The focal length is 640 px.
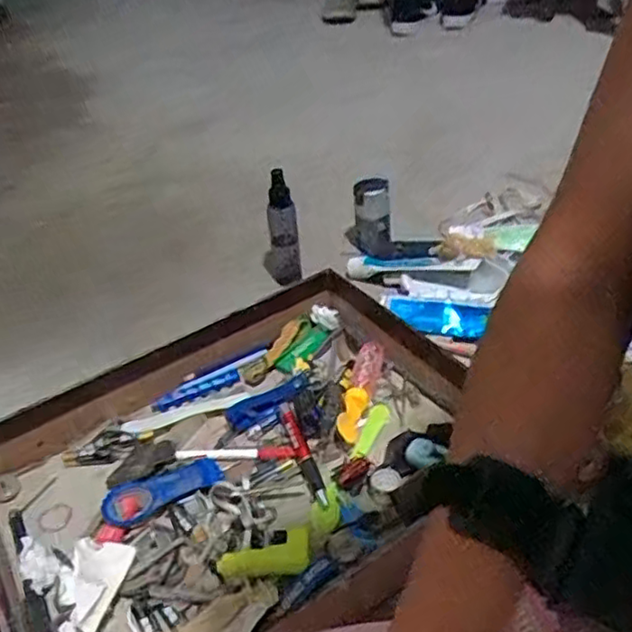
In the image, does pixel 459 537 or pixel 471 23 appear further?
pixel 471 23

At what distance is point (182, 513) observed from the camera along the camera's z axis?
56.3 cm

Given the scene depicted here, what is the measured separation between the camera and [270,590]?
48.5cm

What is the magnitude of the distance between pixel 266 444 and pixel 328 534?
12.1 centimetres

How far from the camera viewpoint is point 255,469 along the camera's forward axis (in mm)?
589

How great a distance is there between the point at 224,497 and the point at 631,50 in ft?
1.470

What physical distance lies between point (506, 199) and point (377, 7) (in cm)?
160.8

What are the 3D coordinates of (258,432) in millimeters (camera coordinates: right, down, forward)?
(-56, 115, 626)

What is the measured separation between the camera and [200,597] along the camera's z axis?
1.630ft

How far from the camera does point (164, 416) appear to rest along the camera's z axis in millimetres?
654

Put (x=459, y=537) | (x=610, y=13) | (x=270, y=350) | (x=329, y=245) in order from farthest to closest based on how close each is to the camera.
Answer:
(x=610, y=13), (x=329, y=245), (x=270, y=350), (x=459, y=537)

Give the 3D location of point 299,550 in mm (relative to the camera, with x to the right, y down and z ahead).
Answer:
(-13, 185, 503)

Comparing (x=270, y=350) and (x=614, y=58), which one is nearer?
(x=614, y=58)

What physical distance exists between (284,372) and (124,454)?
0.600ft

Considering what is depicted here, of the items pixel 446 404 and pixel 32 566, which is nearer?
pixel 32 566

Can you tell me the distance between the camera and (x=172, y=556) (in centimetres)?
51.9

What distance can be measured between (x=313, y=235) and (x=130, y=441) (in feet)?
2.049

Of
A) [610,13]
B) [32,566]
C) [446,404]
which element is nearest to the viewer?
[32,566]

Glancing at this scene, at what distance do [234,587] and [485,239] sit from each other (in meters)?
0.512

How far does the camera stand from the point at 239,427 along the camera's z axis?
24.83 inches

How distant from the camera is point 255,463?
59.5 centimetres

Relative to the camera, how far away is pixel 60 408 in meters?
0.615

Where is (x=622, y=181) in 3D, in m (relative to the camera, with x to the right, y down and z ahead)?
(0.140, -0.062, 0.292)
